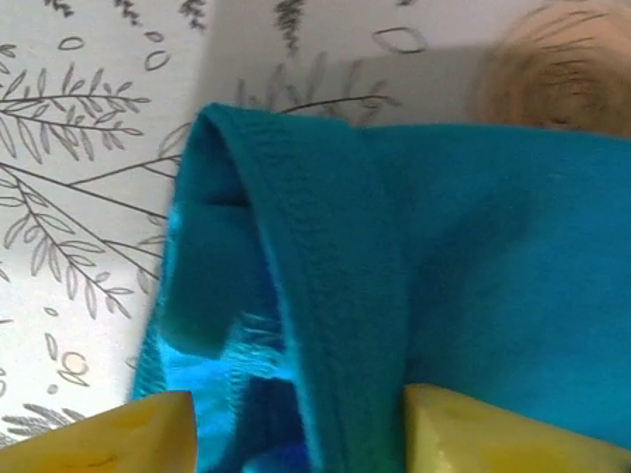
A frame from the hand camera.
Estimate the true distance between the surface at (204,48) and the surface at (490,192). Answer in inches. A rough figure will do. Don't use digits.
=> Two inches
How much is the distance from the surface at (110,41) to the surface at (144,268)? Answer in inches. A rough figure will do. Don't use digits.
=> Two inches
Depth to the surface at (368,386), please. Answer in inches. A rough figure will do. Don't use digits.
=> Three inches
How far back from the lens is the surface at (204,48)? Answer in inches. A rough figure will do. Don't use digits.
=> Four inches
